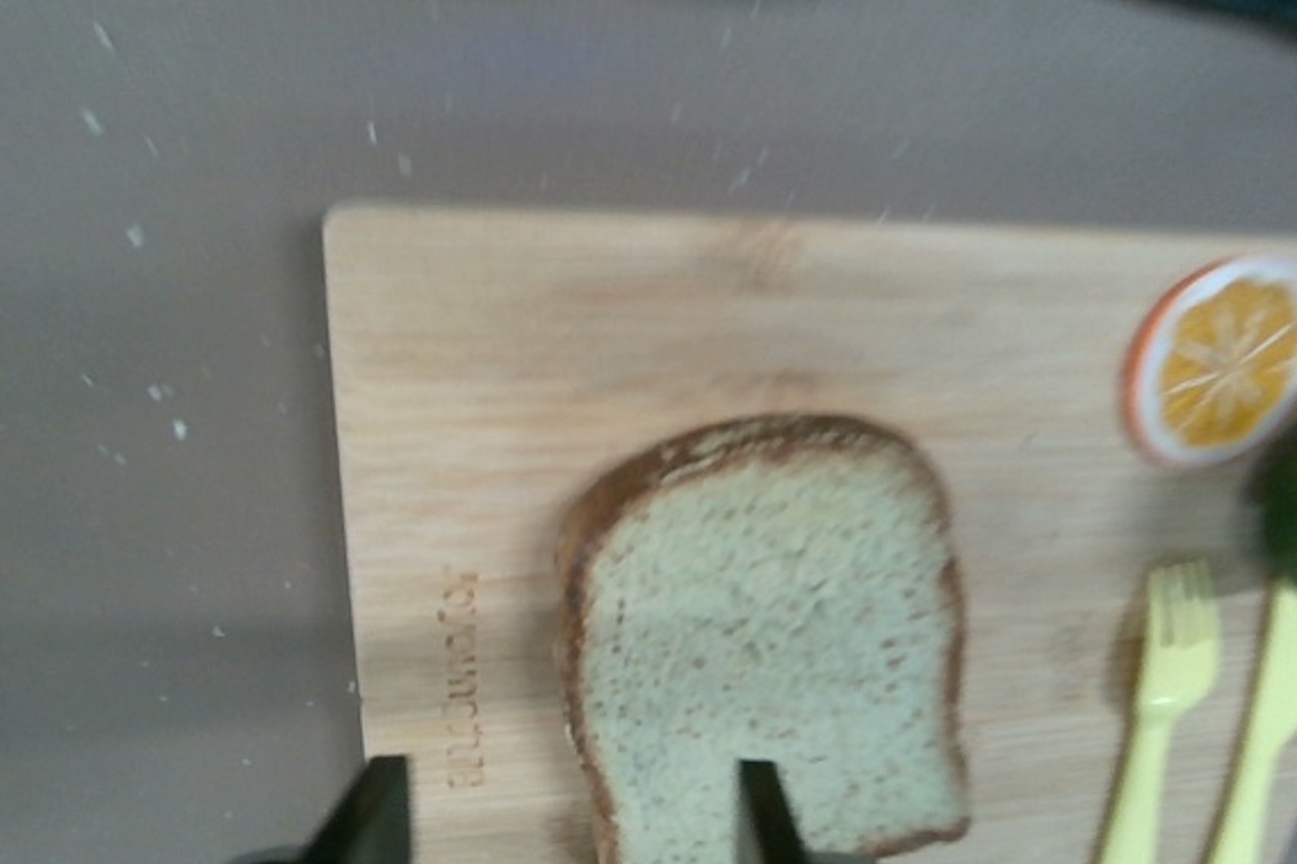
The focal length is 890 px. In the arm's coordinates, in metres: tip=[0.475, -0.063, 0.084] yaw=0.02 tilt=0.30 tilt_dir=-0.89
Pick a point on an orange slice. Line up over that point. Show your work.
Orange slice: pixel (1227, 363)
Spot straight below the gripper: (539, 615)
Offset right in the image ≈ 0.188 m
Offset up in the image ≈ 0.058 m
Image right, in the arm's axes = (cos(yaw), sin(yaw)) = (cos(0.02), sin(0.02)) = (1.000, 0.020)
Image up, in the arm's axes = (-sin(yaw), cos(yaw)) = (-0.020, 1.000)
Move = offset right * image right + offset up * image up = 0.188 * (1.000, 0.020) + 0.058 * (-0.020, 1.000) = (0.187, 0.062) m
Goal = tip + move = (0.475, -0.063) + (0.187, 0.062) = (0.662, -0.001) m
Length of the move = sqrt(0.187^2 + 0.062^2) = 0.197 m
Lined up before the move (within 0.02 m)? 0.197 >= 0.02, so no
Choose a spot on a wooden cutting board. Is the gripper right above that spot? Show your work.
Wooden cutting board: pixel (472, 386)
Spot straight below the gripper: (539, 615)
Offset right in the image ≈ -0.013 m
Offset up in the image ≈ 0.062 m
Image right, in the arm's axes = (cos(yaw), sin(yaw)) = (cos(0.02), sin(0.02)) = (1.000, 0.020)
Image up, in the arm's axes = (-sin(yaw), cos(yaw)) = (-0.020, 1.000)
Move = offset right * image right + offset up * image up = -0.013 * (1.000, 0.020) + 0.062 * (-0.020, 1.000) = (-0.014, 0.062) m
Goal = tip + move = (0.475, -0.063) + (-0.014, 0.062) = (0.461, -0.001) m
Length of the move = sqrt((-0.014)^2 + 0.062^2) = 0.064 m
Lined up (within 0.02 m)? 0.064 >= 0.02, so no
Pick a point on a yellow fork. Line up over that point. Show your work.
Yellow fork: pixel (1136, 817)
Spot straight below the gripper: (539, 615)
Offset right in the image ≈ 0.197 m
Offset up in the image ≈ -0.100 m
Image right, in the arm's axes = (cos(yaw), sin(yaw)) = (cos(0.02), sin(0.02)) = (1.000, 0.020)
Image up, in the arm's axes = (-sin(yaw), cos(yaw)) = (-0.020, 1.000)
Move = offset right * image right + offset up * image up = 0.197 * (1.000, 0.020) + (-0.100) * (-0.020, 1.000) = (0.199, -0.096) m
Goal = tip + move = (0.475, -0.063) + (0.199, -0.096) = (0.674, -0.159) m
Length of the move = sqrt(0.199^2 + (-0.096)^2) = 0.221 m
Lined up before the move (within 0.02 m)? 0.221 >= 0.02, so no
